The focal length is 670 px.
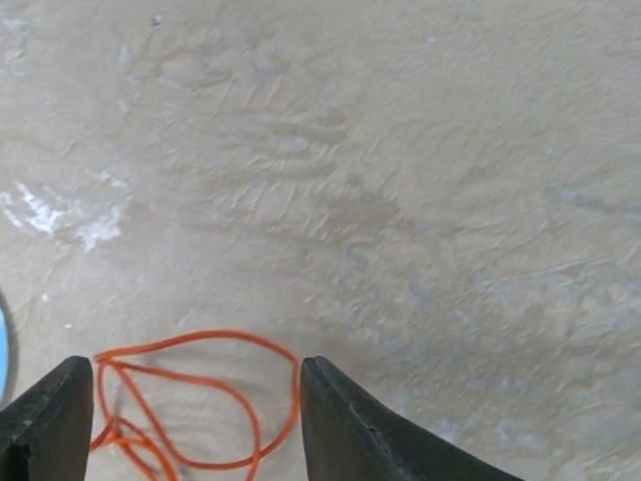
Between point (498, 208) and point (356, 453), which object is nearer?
point (356, 453)

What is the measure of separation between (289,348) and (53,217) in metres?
0.087

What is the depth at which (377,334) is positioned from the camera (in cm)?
19.9

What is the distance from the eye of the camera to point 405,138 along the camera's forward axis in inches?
7.90

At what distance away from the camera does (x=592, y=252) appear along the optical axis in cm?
19.6

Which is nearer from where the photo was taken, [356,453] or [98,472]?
[356,453]

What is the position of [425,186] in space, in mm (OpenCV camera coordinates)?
(28, -15, 200)

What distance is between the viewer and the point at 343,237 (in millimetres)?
201

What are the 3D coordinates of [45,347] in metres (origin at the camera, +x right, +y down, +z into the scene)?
(-0.090, 0.035, 0.207)

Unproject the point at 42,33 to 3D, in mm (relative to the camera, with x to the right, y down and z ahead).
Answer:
(-90, -67, 211)

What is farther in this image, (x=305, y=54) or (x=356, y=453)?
(x=305, y=54)

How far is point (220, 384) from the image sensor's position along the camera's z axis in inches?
7.94

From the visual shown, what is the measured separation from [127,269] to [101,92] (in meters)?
0.057

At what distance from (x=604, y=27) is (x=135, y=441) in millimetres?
178

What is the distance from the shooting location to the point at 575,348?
0.195 m

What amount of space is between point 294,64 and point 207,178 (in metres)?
0.042

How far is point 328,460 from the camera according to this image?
114mm

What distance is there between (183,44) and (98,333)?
0.308 feet

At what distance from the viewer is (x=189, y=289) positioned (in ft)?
0.669

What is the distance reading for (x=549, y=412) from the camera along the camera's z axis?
0.195 m

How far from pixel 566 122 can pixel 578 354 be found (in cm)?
6.3
